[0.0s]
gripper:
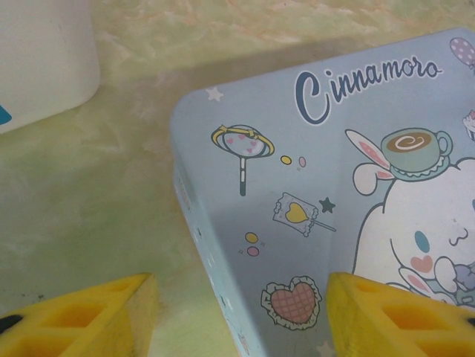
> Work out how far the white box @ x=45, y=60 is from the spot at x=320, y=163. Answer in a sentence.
The direct distance between the white box @ x=45, y=60 and the spot at x=320, y=163 works out to 12.1 centimeters.
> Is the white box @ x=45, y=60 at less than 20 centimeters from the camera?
yes
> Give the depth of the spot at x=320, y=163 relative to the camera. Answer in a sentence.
The range from the camera to the spot at x=320, y=163 is 10.5 centimeters.
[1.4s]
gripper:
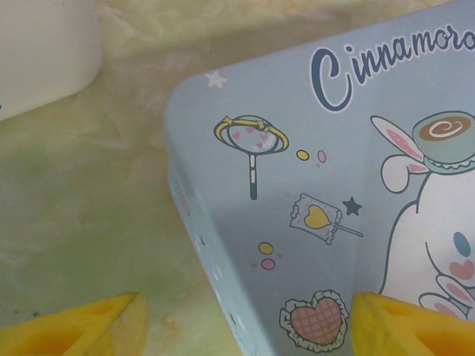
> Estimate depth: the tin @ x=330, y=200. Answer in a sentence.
The depth of the tin @ x=330, y=200 is 10.5 centimeters.
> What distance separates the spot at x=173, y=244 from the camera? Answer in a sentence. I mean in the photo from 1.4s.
The range from the camera to the spot at x=173, y=244 is 16.1 centimeters.
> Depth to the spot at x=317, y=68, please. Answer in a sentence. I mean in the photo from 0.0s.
The distance between the lens and the spot at x=317, y=68 is 11.7 centimeters.
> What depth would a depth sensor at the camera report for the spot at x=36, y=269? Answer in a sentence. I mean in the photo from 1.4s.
The spot at x=36, y=269 lies at roughly 14.5 centimeters from the camera.
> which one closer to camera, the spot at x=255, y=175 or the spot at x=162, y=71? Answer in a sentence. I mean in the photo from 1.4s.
Comparing the spot at x=255, y=175 and the spot at x=162, y=71, the smaller distance from the camera belongs to the spot at x=255, y=175.
